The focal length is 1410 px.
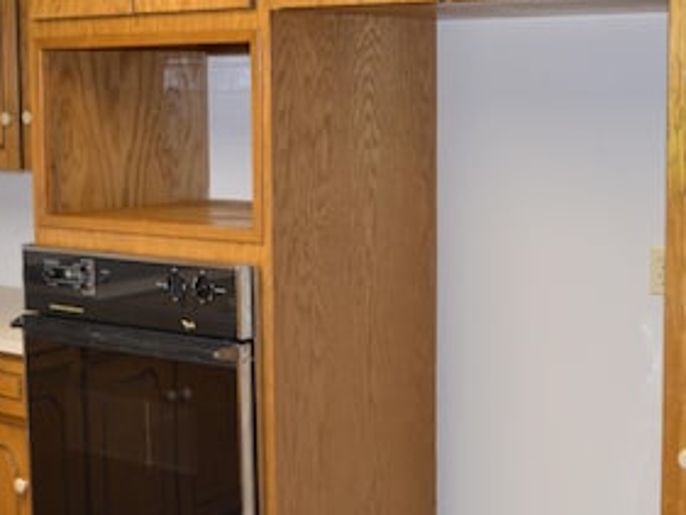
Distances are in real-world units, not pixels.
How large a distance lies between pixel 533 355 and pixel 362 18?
35.8 inches

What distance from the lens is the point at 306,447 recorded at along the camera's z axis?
3.20 m

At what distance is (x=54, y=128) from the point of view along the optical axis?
3506 millimetres

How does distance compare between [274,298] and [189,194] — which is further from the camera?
[189,194]

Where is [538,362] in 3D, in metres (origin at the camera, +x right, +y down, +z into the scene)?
(0.47, 0.25, 3.41)

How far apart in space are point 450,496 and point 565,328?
1.85 feet

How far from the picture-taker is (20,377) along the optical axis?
12.2ft

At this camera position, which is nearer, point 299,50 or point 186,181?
point 299,50

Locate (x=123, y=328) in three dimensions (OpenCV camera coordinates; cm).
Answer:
(-51, 16, 332)

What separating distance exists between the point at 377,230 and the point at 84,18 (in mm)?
868

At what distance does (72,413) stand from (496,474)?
3.44 ft

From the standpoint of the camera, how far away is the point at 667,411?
2591 mm

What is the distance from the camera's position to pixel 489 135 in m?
3.42

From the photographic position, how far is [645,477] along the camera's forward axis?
3271 mm

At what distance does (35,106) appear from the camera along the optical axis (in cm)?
350

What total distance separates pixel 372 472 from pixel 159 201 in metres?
0.92

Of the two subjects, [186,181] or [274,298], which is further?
[186,181]

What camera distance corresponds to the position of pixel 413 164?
3.44m

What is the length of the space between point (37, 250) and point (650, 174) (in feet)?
4.86

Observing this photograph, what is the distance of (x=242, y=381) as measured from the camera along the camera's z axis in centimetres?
310

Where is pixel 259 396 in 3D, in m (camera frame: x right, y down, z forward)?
(-0.18, 0.30, 3.12)
